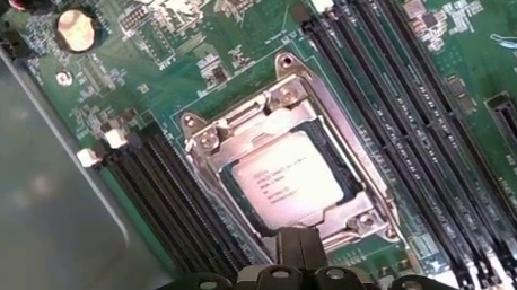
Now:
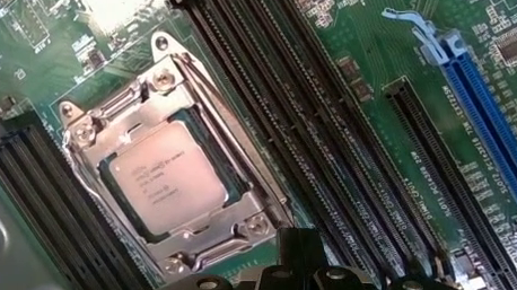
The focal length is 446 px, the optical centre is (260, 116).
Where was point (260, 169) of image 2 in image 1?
[369, 171]
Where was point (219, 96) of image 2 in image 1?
[337, 109]
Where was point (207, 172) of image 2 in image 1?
[325, 174]
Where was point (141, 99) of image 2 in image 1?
[266, 112]
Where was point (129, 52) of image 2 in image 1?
[251, 70]
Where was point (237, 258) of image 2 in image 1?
[346, 248]
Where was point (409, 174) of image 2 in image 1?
[503, 174]
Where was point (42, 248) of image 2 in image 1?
[154, 243]
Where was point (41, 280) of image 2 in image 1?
[155, 271]
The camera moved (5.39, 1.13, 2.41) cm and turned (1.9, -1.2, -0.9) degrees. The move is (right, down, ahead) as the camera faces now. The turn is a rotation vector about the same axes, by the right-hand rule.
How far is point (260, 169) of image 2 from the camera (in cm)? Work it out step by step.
In image 1: (369, 171)
Lens distortion: small
Without the rotation = (369, 171) rotated by (-1.9, 1.2, 0.9) degrees = (378, 188)
Shift in x = 378 - 260 = 118 px
Pixels from centre = 378 - 260 = 118 px
Depth = (focal length * move right - pixels from centre * move ahead) / shift = (446 * 5.39 - 118 * 2.41) / 118 = (2403.94 - 284.38) / 118 = 2119.56 / 118 = 18.0 cm
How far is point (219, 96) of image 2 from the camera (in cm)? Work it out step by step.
In image 1: (337, 109)
Lens distortion: small
Without the rotation = (337, 109) rotated by (-1.9, 1.2, 0.9) degrees = (347, 125)
Shift in x = 347 - 219 = 128 px
Pixels from centre = 347 - 260 = 87 px
Depth = (focal length * move right - pixels from centre * move ahead) / shift = (446 * 5.39 - 87 * 2.41) / 128 = (2403.94 - 209.67) / 128 = 2194.27 / 128 = 17.1 cm
